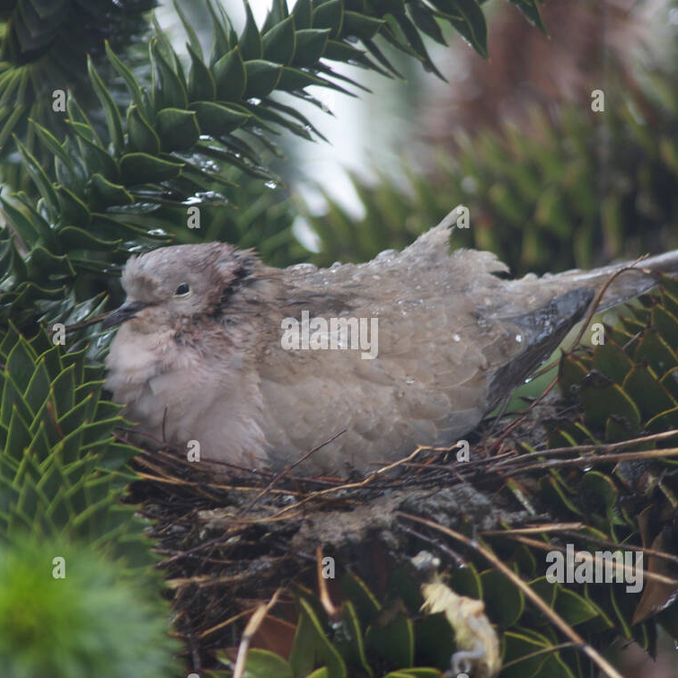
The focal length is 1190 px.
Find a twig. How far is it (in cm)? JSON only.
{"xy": [550, 616], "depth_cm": 52.1}
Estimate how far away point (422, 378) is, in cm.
64.1
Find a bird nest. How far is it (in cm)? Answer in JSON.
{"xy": [322, 521], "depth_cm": 56.8}
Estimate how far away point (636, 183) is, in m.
0.744
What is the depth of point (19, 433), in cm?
50.6
